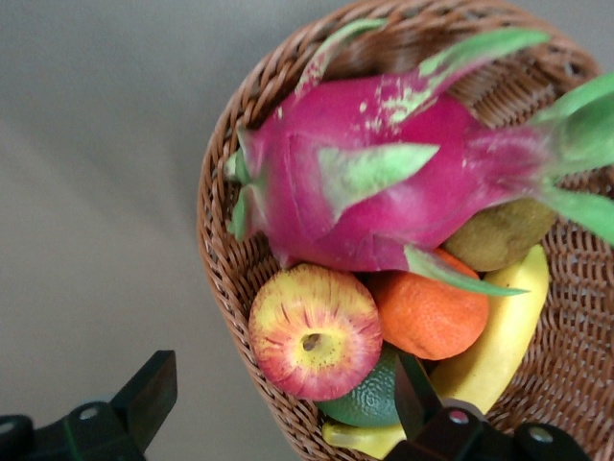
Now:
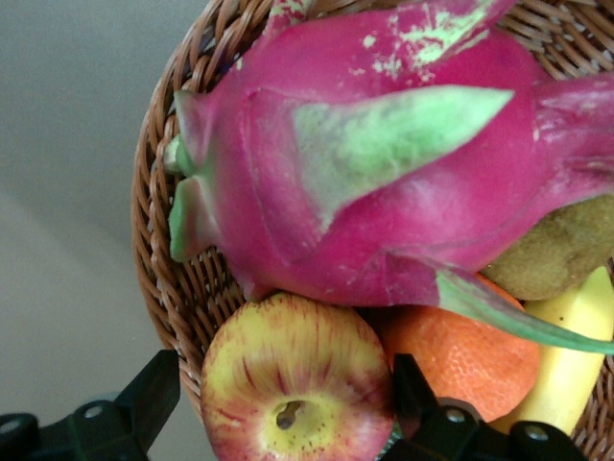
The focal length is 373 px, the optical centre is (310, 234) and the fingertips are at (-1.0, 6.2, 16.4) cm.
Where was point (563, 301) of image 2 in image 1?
[510, 272]
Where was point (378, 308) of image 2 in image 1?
[370, 273]
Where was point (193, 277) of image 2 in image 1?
[238, 253]
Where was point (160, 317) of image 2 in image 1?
[215, 281]
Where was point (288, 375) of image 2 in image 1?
[311, 314]
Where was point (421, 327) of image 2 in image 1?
[402, 288]
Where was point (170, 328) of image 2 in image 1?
[221, 290]
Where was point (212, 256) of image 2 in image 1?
[251, 239]
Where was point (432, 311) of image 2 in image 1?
[408, 276]
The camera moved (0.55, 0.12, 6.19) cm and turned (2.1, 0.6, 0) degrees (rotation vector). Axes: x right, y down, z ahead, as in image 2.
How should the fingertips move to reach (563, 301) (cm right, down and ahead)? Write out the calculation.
Match in image 1: (510, 272)
Lens distortion: small
With the camera's turn undone = (510, 272) rotated by (-2.1, -0.6, 0) degrees = (506, 286)
Parallax in x = 506 - 563 = -57 px
Pixels from centre = 506 - 310 = 196 px
Depth = (focal length · move right - pixels from centre · move ahead) / parallax = (373 · 0.55 - 196 · 6.19) / (-57) = (205.15 - 1213.24) / (-57) = -1008.09 / (-57) = 17.7 cm
Right of the camera = (x - centre x) · depth / focal length = (563 - 310) · 17.7 / 373 = 12.0 cm
Down from the camera = (y - centre y) · depth / focal length = (301 - 234) · 17.7 / 373 = 3.2 cm
From the fingertips = (right, down, depth) - fingertips = (12.0, 3.2, 17.7) - (-1.0, 6.2, 16.4) = (13.0, -3.0, 1.3) cm
Between the fingers? no
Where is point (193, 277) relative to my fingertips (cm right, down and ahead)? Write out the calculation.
Match in image 1: (238, 253)
Lens distortion: small
With the camera's turn undone = (238, 253) rotated by (-2.1, -0.6, 0) degrees = (234, 267)
Parallax in x = 234 - 193 = 41 px
Pixels from centre = 234 - 310 = -76 px
Depth = (focal length · move right - pixels from centre · move ahead) / parallax = (373 · 0.55 - (-76) · 6.19) / 41 = (205.15 - (-470.44)) / 41 = 675.59 / 41 = 16.5 cm
Right of the camera = (x - centre x) · depth / focal length = (193 - 310) · 16.5 / 373 = -5.2 cm
Down from the camera = (y - centre y) · depth / focal length = (277 - 234) · 16.5 / 373 = 1.9 cm
From the fingertips = (right, down, depth) - fingertips = (-5.2, 1.9, 16.5) - (-1.0, 6.2, 16.4) = (-4.2, -4.3, 0.1) cm
Between the fingers? no
